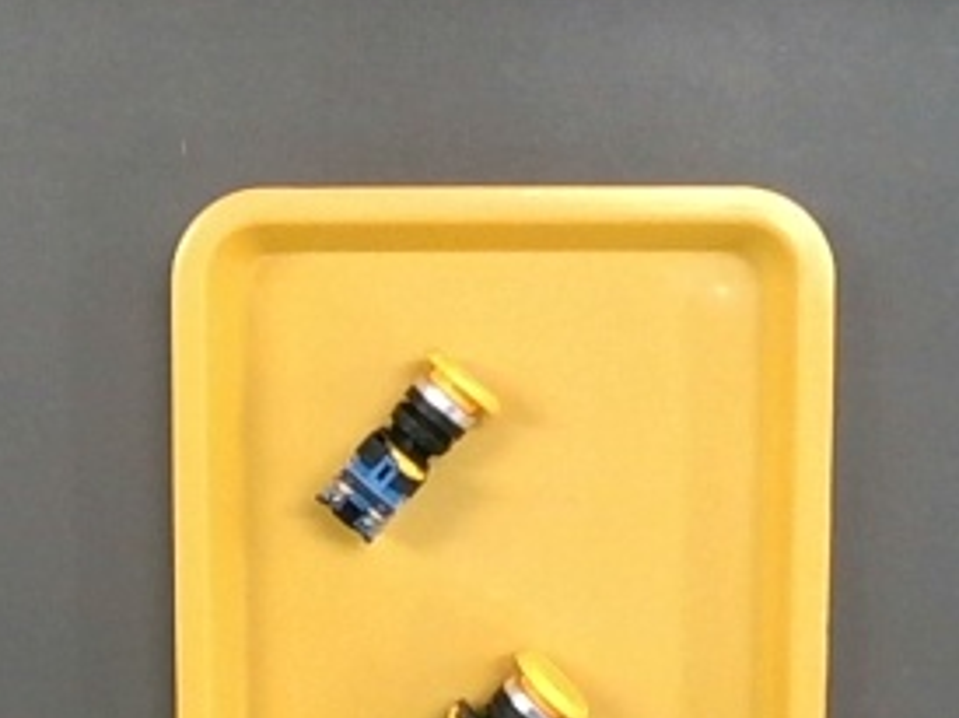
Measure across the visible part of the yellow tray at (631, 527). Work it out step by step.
Physical size: about 26.7 cm
Edge pixels: (176, 595), (824, 595)
Apparent size = 824 - 176 = 648 px
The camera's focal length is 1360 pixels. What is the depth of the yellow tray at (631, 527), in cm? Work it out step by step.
Depth = focal length * physical size / apparent size = 1360 * 26.7 / 648 = 56.0 cm
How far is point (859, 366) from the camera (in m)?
0.563
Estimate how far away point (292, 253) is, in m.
0.572
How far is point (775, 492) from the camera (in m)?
0.567
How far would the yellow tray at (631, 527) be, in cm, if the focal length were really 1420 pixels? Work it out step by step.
Depth = focal length * physical size / apparent size = 1420 * 26.7 / 648 = 58.5 cm
